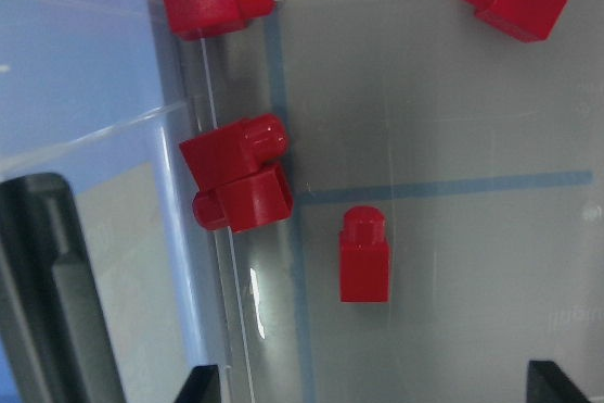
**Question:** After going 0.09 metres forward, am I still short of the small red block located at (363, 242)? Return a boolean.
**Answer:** True

